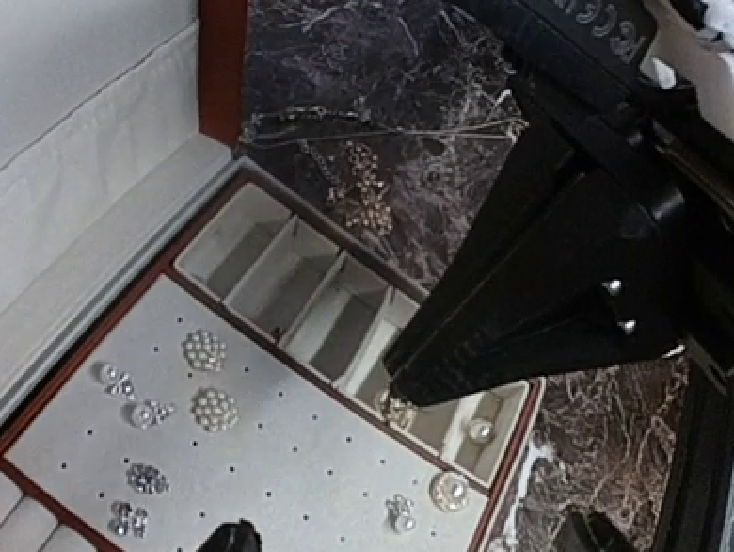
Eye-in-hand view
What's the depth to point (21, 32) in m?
0.146 m
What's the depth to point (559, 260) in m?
0.143 m
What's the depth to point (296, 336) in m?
0.238 m
